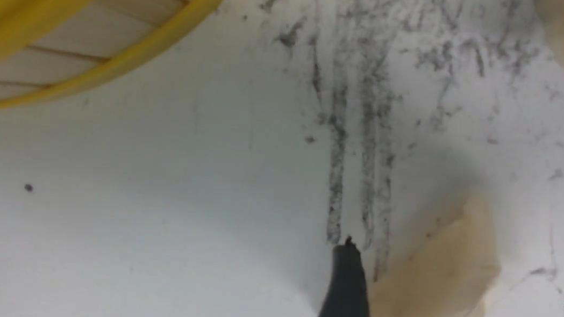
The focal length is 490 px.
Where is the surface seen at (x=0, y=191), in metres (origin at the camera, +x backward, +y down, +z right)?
(-0.143, 0.010, -0.083)

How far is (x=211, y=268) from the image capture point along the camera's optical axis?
0.441ft

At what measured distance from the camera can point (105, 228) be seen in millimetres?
139

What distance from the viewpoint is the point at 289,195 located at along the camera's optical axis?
127 mm

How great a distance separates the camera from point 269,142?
5.06 inches

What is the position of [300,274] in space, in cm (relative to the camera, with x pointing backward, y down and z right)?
(-13.0, 3.1, 0.5)

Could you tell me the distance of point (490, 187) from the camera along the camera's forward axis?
0.120 meters

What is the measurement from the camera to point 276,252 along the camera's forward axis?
0.131 meters

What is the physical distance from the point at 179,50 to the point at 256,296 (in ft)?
0.228

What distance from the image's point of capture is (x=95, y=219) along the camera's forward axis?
13.9cm

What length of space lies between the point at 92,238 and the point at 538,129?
0.121m

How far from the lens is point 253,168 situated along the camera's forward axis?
130mm

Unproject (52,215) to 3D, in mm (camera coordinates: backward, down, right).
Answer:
(-141, 17, -67)

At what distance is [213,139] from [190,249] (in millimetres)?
31

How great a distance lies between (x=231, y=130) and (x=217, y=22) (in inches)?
1.12

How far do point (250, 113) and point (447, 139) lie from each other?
0.050 metres

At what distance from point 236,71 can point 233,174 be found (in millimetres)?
28

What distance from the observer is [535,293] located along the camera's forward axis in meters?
0.121
